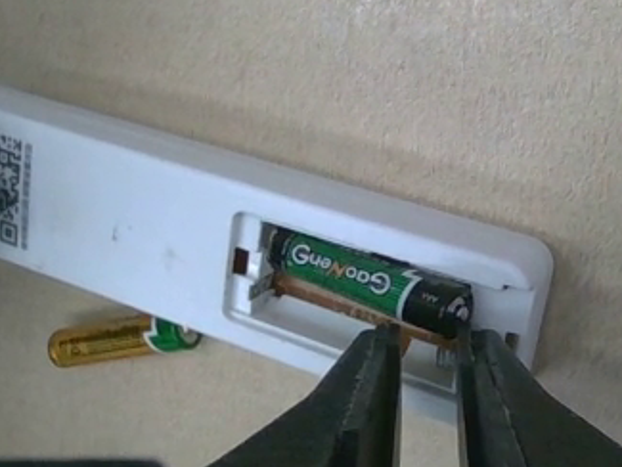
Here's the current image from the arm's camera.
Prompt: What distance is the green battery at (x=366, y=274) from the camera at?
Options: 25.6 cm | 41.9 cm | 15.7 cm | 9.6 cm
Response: 15.7 cm

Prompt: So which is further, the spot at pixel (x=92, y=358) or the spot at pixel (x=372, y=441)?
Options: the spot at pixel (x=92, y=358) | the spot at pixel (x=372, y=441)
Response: the spot at pixel (x=92, y=358)

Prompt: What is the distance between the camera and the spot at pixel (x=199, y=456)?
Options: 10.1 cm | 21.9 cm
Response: 21.9 cm

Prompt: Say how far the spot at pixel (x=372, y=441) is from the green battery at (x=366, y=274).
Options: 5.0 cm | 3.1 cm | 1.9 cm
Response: 5.0 cm

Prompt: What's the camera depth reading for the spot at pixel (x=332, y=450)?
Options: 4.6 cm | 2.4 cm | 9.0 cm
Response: 9.0 cm

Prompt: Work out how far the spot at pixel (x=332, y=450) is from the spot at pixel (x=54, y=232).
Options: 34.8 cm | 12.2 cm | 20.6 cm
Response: 12.2 cm

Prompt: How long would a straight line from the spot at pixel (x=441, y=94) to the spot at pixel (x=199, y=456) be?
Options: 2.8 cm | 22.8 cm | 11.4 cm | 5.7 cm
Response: 11.4 cm

